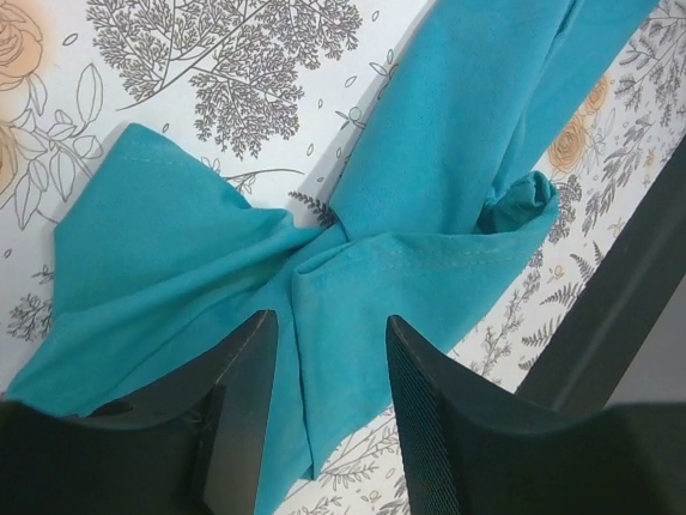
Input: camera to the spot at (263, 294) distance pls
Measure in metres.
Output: About 0.188 m.
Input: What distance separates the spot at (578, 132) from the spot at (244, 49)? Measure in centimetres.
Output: About 23.6 cm.
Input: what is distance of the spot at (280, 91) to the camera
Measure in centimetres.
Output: About 20.4 cm.
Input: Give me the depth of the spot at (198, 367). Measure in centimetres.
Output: About 9.6 cm.
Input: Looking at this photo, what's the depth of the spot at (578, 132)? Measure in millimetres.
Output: About 319 mm.
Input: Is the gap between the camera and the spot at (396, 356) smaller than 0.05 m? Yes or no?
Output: No.
